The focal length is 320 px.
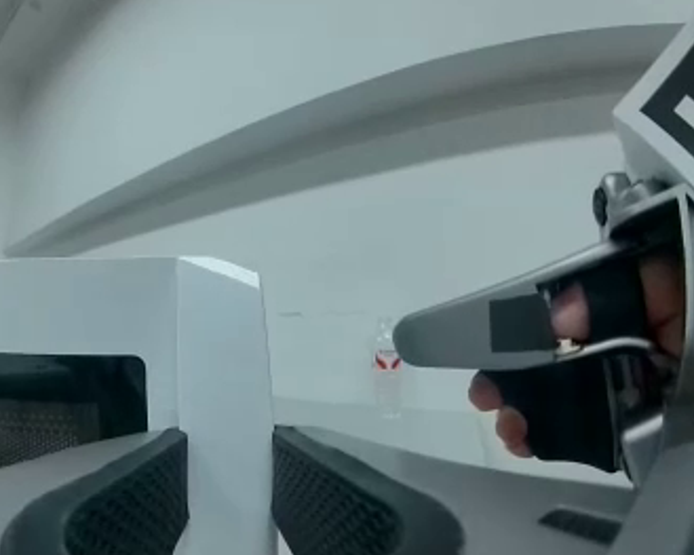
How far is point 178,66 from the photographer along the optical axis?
0.887 metres

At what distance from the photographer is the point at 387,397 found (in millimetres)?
722

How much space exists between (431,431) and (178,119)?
1.122 meters

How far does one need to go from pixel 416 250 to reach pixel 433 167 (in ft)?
0.667

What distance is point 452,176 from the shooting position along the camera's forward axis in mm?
771

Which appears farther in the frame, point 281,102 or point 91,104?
point 91,104

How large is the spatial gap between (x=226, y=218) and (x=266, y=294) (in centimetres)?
29.2

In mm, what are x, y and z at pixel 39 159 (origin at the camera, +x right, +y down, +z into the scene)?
(-1778, -748, 1242)

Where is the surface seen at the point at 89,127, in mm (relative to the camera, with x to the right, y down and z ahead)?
(-1132, -725, 1058)

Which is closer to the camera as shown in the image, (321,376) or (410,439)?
(410,439)

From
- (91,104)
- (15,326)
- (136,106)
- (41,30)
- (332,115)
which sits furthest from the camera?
(41,30)

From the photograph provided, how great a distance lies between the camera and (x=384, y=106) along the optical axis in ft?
2.591

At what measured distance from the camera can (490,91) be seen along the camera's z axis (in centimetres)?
74.8

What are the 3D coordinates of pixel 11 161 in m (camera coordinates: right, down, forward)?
(-2.468, -0.941, 1.451)

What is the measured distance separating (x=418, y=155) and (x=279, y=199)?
1.298 feet

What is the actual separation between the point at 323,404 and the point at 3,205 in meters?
2.623

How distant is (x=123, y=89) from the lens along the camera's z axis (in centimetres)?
99.0

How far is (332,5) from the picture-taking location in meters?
0.722

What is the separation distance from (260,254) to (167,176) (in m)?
0.457

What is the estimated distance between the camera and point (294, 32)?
749mm

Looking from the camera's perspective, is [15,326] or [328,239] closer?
[15,326]

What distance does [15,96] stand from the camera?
1424mm

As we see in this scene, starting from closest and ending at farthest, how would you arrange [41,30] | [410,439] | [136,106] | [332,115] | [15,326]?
[15,326], [410,439], [332,115], [136,106], [41,30]
